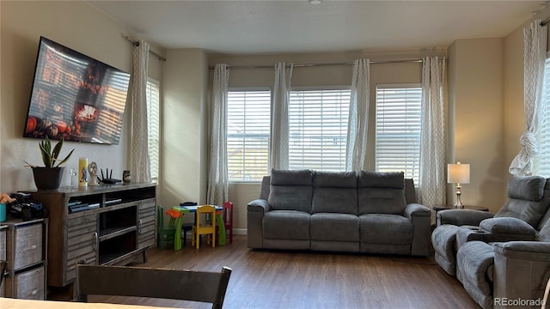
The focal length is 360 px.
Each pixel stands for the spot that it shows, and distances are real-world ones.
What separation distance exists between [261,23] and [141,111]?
180cm

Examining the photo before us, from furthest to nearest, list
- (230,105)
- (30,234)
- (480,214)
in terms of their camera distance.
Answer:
(230,105)
(480,214)
(30,234)

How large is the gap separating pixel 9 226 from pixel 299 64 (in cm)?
413

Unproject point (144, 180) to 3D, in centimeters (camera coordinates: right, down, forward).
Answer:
(-160, 32, 439)

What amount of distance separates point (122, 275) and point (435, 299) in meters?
2.66

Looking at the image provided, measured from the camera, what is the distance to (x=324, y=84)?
5.34 m

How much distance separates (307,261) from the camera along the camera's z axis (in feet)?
13.2

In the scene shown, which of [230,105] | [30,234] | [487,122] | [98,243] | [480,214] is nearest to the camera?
[30,234]

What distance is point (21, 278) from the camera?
2393mm

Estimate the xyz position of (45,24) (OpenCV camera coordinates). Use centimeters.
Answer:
(-198, -113, 310)

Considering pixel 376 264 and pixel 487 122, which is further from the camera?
pixel 487 122

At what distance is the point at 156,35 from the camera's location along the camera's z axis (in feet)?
15.2

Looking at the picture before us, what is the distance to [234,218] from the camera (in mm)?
5504

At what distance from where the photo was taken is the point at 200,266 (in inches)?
149

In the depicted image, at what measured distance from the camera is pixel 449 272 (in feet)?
10.8

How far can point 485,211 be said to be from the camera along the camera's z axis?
3895 millimetres

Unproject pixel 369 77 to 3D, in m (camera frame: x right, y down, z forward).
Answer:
(1.35, -1.10, 5.13)

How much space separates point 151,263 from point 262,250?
134 centimetres

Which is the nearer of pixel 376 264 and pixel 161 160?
pixel 376 264

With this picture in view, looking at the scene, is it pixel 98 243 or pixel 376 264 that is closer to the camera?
pixel 98 243

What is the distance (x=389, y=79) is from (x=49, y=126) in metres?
4.24

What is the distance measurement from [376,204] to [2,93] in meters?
4.06

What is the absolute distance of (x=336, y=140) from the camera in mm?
5340
